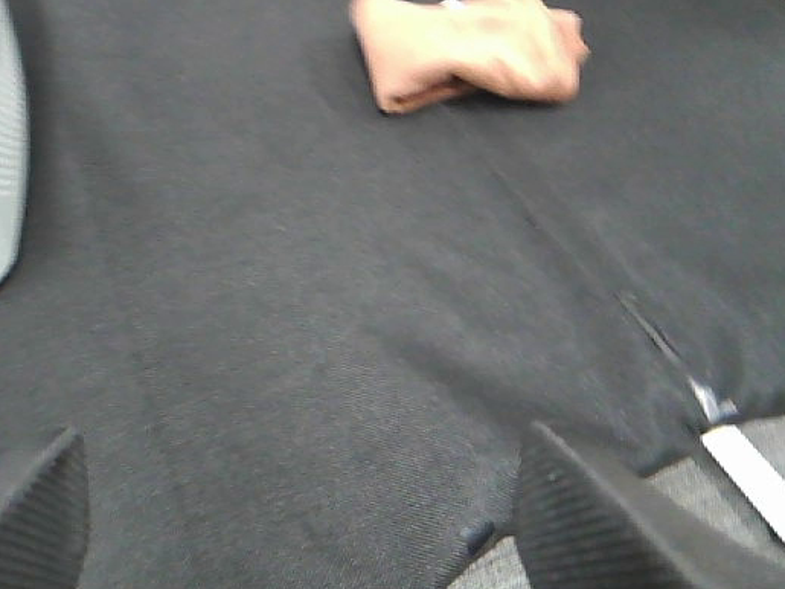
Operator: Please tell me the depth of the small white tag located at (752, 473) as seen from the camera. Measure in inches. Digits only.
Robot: 15.9
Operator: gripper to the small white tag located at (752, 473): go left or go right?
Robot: right
